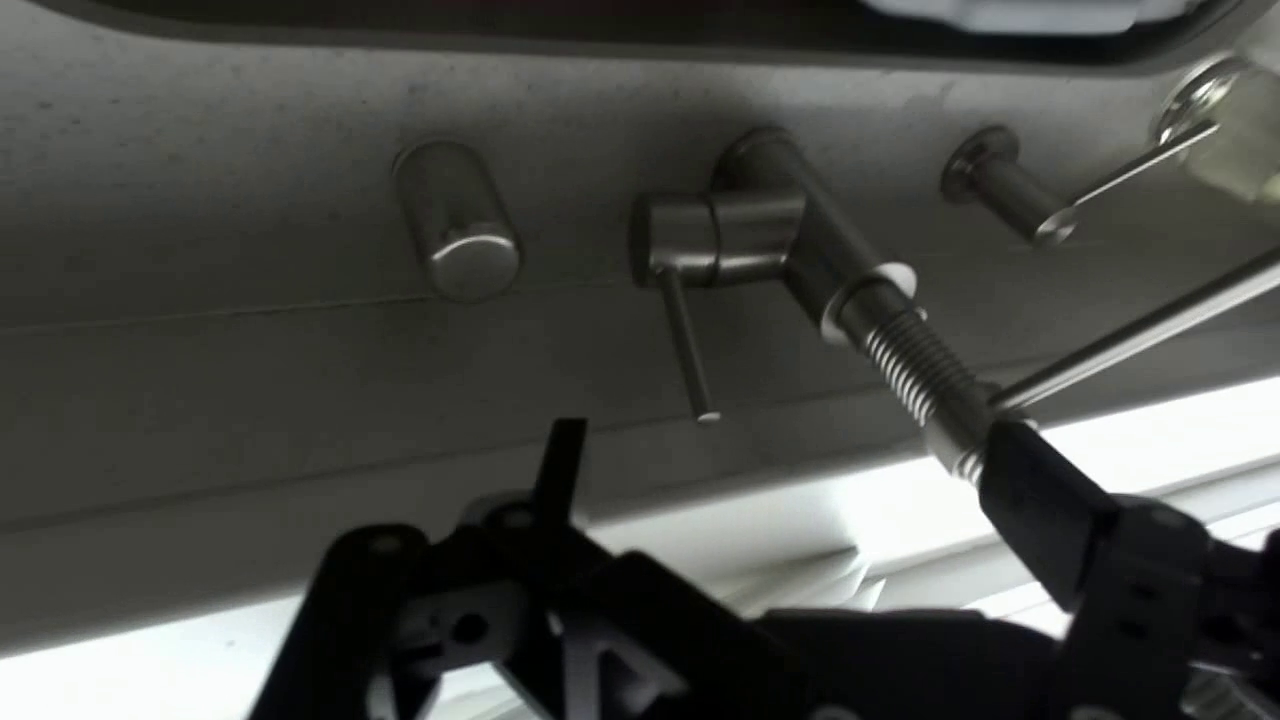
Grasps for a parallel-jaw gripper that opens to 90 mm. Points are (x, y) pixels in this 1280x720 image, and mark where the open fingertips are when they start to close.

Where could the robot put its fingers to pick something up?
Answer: [[387, 244], [531, 203]]

